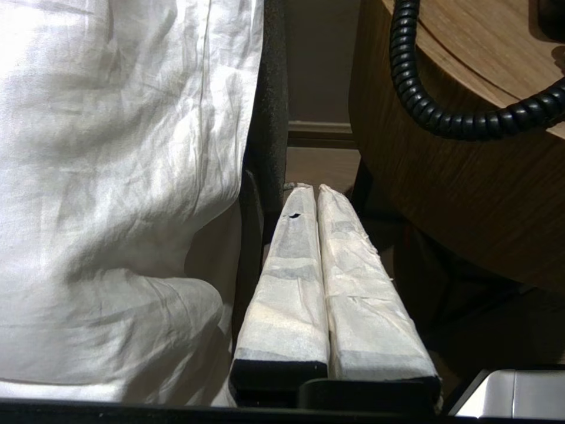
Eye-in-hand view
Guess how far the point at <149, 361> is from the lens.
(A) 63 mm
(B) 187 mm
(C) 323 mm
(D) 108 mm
B
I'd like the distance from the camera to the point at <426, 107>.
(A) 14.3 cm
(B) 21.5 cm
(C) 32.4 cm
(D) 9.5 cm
B
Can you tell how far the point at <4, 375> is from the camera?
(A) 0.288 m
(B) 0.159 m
B
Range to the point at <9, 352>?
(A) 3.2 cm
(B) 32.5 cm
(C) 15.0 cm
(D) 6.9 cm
C
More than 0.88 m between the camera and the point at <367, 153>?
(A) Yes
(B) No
B
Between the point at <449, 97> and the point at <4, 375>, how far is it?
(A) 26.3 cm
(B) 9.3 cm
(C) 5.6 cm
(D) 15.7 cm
A
